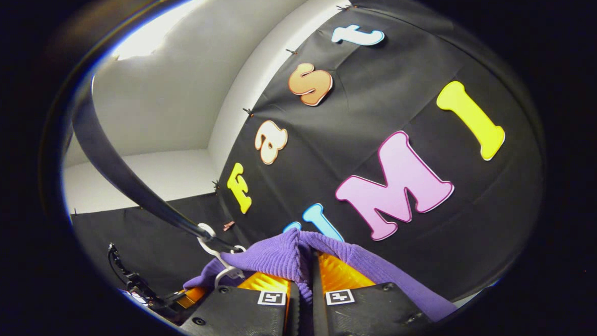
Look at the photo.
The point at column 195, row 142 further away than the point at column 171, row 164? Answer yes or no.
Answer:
Yes
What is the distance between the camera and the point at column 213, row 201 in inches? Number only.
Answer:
47.2
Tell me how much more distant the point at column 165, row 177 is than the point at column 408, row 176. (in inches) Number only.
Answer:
45.3
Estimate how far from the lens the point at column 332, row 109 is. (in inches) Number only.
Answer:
22.9
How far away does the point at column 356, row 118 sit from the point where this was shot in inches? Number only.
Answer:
20.5
